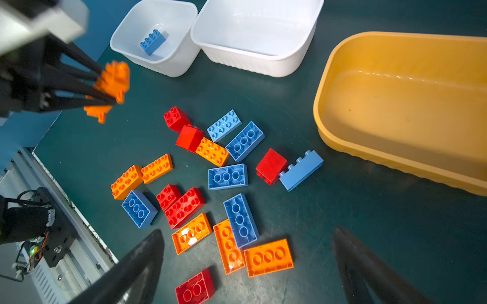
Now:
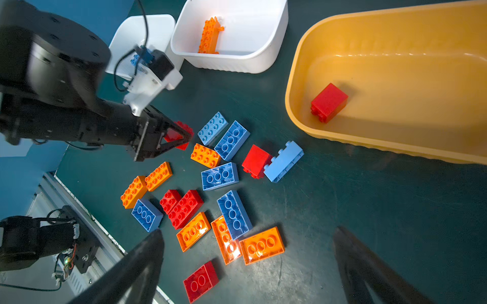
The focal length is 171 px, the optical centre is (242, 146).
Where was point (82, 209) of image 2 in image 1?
[61, 194]
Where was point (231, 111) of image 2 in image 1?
[246, 111]
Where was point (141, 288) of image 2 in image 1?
on the gripper
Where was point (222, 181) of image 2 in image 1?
[230, 182]
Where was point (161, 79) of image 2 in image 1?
moved
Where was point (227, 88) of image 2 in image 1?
[244, 87]
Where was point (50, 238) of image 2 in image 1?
[19, 223]
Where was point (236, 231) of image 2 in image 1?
[241, 239]
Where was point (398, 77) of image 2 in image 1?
[422, 103]
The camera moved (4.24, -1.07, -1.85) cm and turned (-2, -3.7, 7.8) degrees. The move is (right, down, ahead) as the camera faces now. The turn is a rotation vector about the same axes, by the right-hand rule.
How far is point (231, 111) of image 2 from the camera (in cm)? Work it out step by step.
In image 1: (246, 111)
Lens distortion: small
With the camera's turn undone = (246, 111) rotated by (2, 3.7, -7.8) degrees = (252, 104)
Disparity in x = 252 - 231 = 21 px
Pixels from centre = 252 - 242 = 10 px
Depth = (focal length × move right - pixels from centre × move ahead) / disparity = (171 × 4.24 - 10 × (-1.85)) / 21 = (725.04 - (-18.5)) / 21 = 743.54 / 21 = 35.4 cm
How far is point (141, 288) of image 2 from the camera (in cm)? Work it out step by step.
In image 1: it moves with the camera, so can't triangulate
Estimated depth ≈ 7.9 cm
